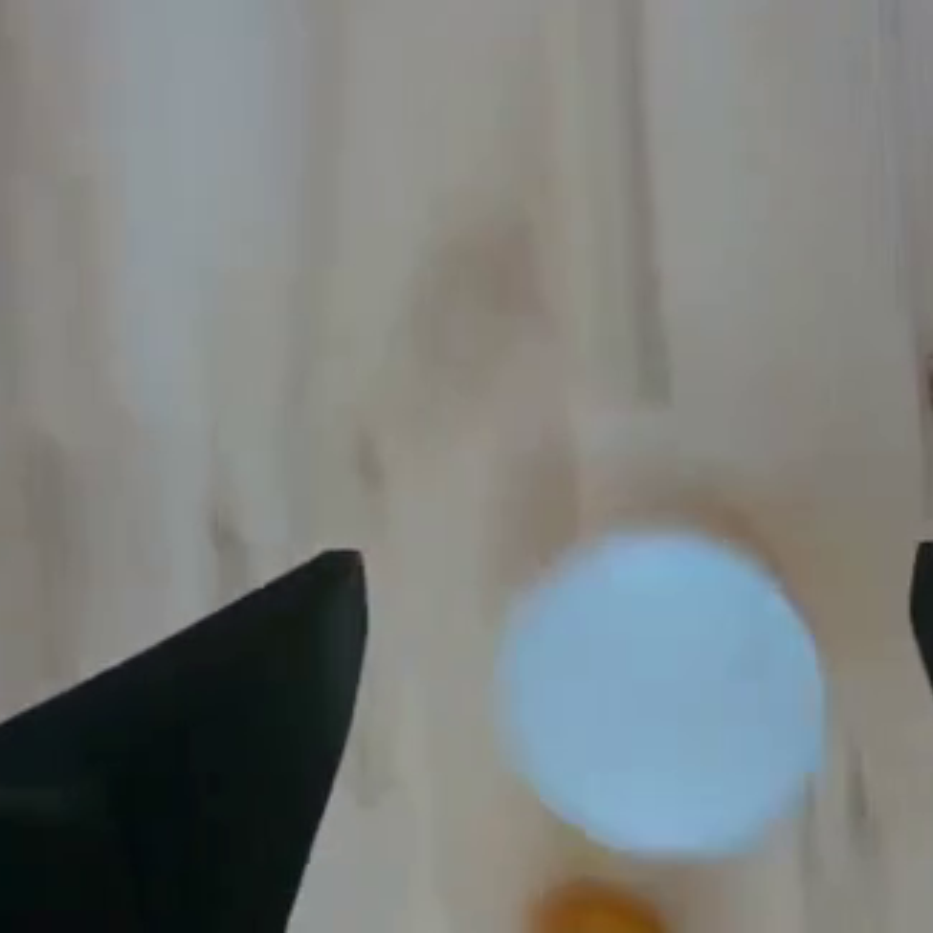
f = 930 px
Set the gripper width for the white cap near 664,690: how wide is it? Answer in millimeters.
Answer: 68 millimeters or so.
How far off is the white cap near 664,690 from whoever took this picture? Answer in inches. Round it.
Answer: Close to 8 inches.
